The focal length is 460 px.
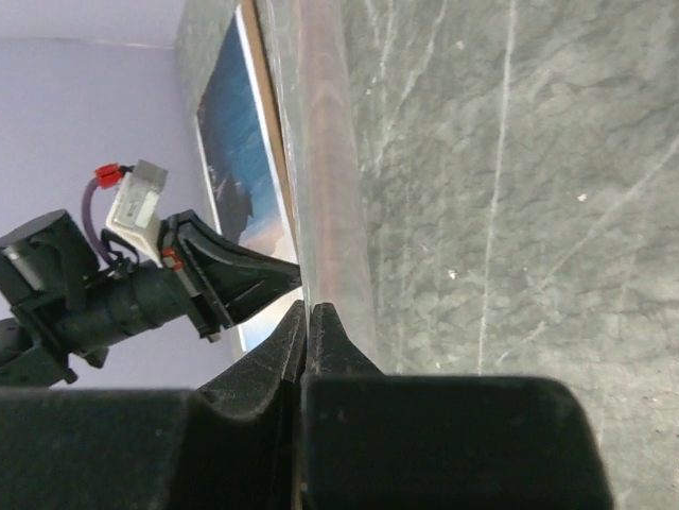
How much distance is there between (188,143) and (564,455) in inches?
35.76

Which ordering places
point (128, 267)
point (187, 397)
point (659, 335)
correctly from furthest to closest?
point (128, 267)
point (659, 335)
point (187, 397)

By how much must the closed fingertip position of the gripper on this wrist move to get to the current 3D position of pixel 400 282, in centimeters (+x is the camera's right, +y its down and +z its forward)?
(5.2, 0.2, 18.8)

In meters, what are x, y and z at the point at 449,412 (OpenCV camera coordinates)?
(0.008, 0.011, 0.033)

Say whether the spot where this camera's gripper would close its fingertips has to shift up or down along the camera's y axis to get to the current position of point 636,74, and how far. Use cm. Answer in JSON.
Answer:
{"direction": "up", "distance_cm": 8.7}

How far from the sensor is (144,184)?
33.5 cm

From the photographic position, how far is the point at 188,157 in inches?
33.80

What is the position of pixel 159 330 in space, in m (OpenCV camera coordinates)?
(-0.316, 0.133, 0.801)

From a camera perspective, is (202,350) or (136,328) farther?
(202,350)

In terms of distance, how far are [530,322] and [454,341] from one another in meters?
0.07

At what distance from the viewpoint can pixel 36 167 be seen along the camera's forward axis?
0.74 m

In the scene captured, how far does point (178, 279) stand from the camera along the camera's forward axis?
364 millimetres

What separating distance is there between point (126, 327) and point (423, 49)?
1.017 ft

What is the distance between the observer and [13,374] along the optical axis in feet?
1.13

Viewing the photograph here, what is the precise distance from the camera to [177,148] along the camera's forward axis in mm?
851

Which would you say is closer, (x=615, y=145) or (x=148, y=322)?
(x=615, y=145)

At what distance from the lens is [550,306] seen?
0.749 ft

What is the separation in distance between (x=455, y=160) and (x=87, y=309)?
308 millimetres

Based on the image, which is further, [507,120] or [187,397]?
[507,120]

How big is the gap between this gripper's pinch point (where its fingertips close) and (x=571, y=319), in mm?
138

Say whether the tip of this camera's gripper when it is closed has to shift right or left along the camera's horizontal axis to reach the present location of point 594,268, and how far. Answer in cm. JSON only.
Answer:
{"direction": "right", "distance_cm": 12.1}

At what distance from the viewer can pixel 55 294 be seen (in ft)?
1.16

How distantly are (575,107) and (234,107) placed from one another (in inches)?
18.29

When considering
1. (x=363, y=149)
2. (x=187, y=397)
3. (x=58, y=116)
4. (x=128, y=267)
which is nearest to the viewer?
(x=187, y=397)

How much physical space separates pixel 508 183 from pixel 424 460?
229 mm

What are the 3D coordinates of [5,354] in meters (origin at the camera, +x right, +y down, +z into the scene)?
(-0.255, 0.076, 0.345)

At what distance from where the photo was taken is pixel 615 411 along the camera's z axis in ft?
0.68
